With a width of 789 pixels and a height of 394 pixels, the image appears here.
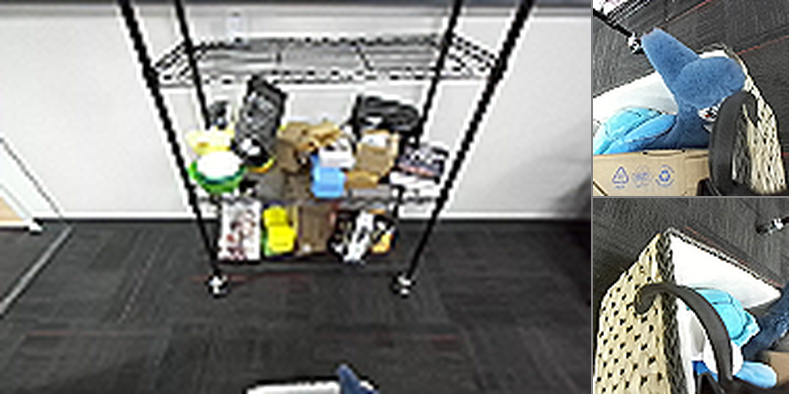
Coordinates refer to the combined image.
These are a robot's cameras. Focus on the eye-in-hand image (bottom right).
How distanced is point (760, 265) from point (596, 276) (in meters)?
0.739

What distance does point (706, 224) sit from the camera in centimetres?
70.0

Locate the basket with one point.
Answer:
(629, 349)

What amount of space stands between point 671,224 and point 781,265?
2.367 ft

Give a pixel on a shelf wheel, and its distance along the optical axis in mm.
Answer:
(771, 224), 890 mm

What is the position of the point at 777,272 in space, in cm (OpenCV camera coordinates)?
(44.9, -12.4, 100.2)

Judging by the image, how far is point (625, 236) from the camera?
480 millimetres

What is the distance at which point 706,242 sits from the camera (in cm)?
68.6

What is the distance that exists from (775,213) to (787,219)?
9.95 inches

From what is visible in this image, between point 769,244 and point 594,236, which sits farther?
point 769,244

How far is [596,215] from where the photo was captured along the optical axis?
0.437 meters

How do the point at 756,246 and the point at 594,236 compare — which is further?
the point at 756,246

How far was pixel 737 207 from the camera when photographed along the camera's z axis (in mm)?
860

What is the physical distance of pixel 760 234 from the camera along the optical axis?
3.098 ft

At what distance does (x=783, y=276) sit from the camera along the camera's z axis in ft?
3.415

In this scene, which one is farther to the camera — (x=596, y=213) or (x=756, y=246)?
(x=756, y=246)

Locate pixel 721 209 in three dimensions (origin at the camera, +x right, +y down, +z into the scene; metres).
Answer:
(0.121, -0.351, 0.774)

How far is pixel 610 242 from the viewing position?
1.481 ft

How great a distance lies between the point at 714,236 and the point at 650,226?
0.279 metres
